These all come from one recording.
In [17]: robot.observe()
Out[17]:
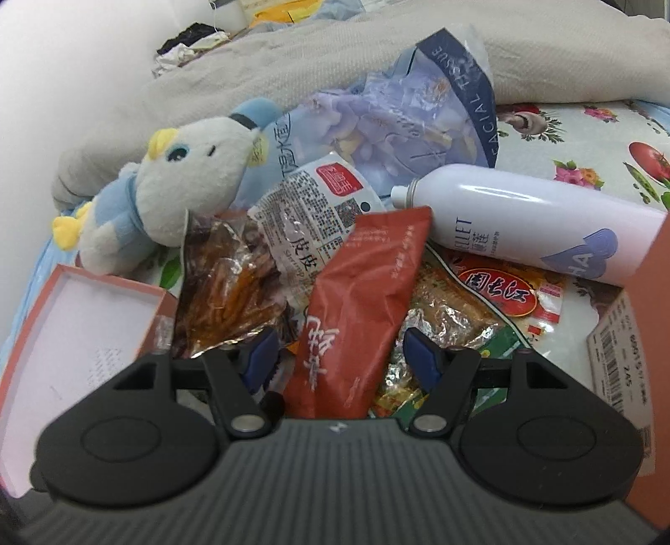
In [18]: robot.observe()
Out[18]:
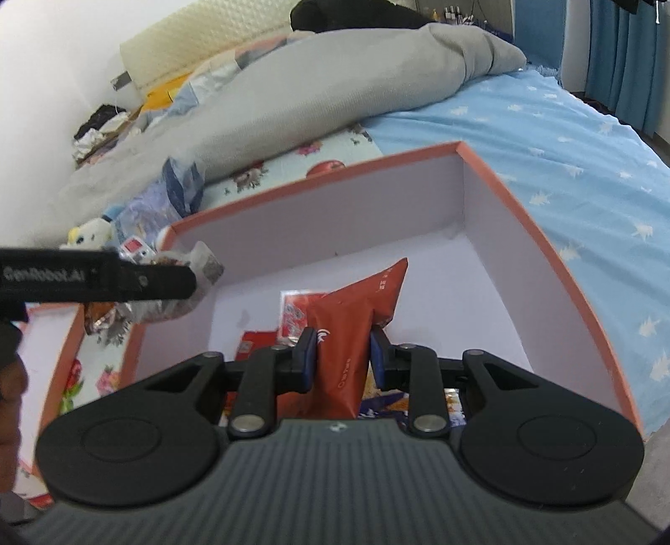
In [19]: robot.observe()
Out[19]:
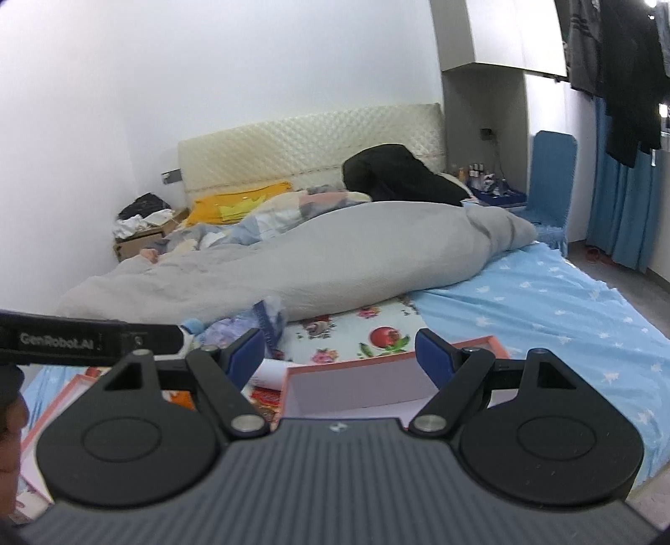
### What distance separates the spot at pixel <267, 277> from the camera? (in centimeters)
81.1

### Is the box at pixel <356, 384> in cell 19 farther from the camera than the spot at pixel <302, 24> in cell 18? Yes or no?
No.

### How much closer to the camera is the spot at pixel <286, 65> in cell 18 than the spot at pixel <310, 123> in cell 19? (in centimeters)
120.4

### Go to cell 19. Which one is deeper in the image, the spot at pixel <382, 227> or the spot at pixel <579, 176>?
spot at pixel <579, 176>

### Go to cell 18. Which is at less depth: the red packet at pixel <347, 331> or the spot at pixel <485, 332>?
red packet at pixel <347, 331>

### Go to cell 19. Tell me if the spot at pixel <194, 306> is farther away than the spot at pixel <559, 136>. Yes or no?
No.

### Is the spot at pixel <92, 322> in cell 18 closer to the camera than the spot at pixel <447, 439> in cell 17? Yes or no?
No.

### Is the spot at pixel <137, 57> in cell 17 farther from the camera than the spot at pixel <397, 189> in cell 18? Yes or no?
Yes.

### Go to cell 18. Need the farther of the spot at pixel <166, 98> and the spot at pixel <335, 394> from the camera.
spot at pixel <166, 98>

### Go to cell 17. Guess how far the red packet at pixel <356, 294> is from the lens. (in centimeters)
15.1

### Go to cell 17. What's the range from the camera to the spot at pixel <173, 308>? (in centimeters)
22.4

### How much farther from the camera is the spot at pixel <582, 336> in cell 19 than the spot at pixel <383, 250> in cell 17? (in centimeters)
35.4

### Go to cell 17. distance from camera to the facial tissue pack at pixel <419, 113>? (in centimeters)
20.5

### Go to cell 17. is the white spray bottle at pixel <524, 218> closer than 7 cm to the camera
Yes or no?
No.

